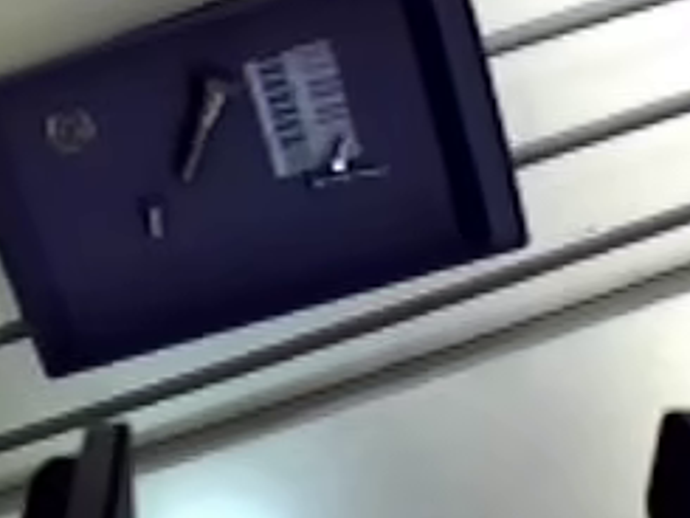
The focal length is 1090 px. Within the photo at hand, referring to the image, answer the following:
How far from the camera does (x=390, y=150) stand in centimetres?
44.7

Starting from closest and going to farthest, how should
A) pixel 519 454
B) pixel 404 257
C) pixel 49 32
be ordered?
pixel 49 32 < pixel 404 257 < pixel 519 454

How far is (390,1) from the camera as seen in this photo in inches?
16.83

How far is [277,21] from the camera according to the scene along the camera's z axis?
42.6cm

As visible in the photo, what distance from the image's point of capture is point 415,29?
16.89 inches

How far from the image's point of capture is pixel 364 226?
1.497 feet

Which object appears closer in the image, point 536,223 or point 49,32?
point 49,32

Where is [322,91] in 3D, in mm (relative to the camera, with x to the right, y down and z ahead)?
(-9, -68, 437)

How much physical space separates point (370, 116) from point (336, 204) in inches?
1.55

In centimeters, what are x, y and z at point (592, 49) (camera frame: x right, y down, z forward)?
(10.7, -8.9, 44.8)

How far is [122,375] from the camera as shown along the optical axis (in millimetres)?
475

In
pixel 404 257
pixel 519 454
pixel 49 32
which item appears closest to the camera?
pixel 49 32

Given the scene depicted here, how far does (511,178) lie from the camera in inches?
16.98

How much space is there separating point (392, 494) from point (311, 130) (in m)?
0.174

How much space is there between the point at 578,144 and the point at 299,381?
0.163 meters

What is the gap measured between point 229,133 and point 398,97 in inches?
2.78

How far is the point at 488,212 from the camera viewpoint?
43.8 centimetres

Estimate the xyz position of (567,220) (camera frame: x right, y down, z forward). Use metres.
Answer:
(0.098, -0.017, 0.471)

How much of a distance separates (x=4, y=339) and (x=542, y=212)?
0.809ft

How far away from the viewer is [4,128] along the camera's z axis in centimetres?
43.0

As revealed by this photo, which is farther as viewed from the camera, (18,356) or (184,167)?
(18,356)

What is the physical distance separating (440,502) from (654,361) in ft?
0.394

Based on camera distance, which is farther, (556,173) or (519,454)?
(519,454)
